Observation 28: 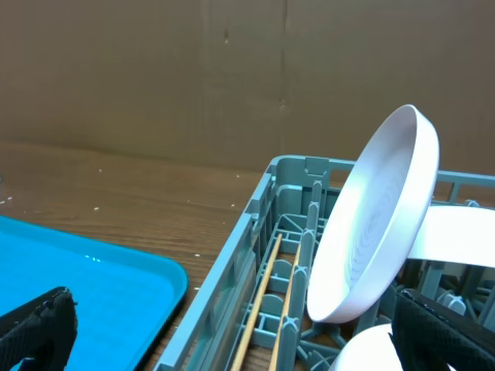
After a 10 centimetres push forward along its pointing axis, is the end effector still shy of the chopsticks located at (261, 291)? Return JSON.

{"estimate": true}

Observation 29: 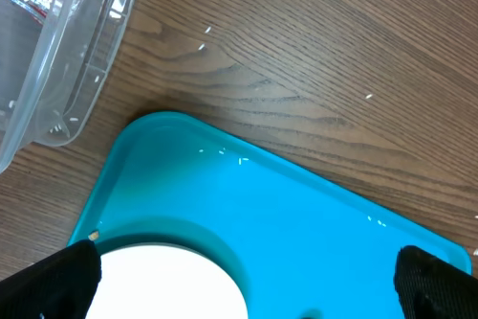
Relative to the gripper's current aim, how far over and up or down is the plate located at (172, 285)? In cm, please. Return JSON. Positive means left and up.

{"left_cm": 7.2, "up_cm": -17.5}

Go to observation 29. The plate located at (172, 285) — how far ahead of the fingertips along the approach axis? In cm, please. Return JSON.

{"estimate_cm": 13.5}

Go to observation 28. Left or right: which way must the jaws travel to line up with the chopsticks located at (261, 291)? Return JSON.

{"estimate": "right"}

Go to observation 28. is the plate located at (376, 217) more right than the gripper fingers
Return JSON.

{"estimate": true}

